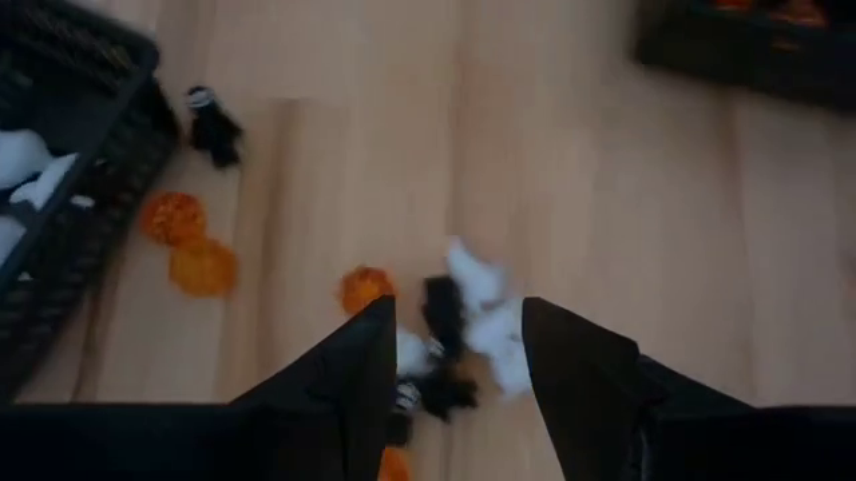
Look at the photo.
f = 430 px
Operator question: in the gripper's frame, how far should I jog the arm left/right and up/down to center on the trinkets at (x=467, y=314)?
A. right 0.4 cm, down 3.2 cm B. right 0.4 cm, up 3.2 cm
A.
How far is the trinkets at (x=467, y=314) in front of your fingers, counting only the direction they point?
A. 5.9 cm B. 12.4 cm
A.
